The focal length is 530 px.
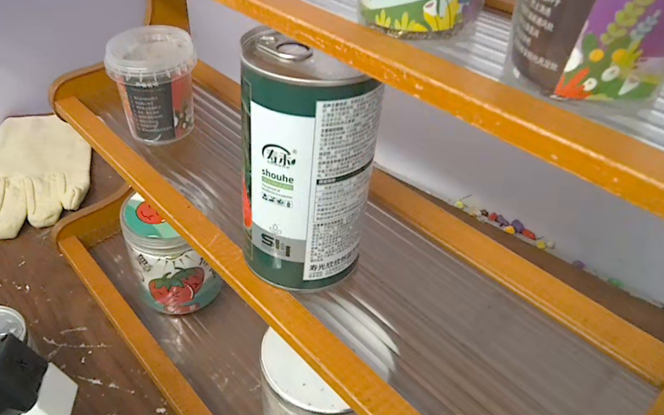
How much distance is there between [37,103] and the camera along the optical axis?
2.421ft

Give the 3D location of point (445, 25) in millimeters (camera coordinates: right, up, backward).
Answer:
(44, 68, -233)

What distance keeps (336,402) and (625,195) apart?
0.187 meters

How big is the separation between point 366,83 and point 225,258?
138 mm

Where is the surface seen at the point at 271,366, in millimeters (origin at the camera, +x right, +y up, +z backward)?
(-38, -92, -315)

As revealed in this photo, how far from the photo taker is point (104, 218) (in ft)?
1.797

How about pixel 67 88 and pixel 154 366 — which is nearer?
pixel 154 366

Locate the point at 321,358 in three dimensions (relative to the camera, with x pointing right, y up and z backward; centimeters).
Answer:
(-0.6, -7.4, -27.3)

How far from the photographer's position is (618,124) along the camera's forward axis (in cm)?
19.4

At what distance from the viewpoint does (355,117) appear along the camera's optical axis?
0.255m

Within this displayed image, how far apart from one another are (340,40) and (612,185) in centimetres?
11.6

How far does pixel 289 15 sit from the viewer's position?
0.823 ft

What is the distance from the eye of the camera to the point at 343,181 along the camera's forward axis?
0.894 feet

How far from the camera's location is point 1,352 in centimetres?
21.7

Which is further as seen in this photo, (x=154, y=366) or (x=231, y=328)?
(x=231, y=328)

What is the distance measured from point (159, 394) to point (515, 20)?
366mm

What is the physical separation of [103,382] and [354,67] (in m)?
0.338

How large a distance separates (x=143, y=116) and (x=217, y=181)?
7.8 centimetres

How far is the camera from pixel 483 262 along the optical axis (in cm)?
33.8

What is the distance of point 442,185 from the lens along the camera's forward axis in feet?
2.200
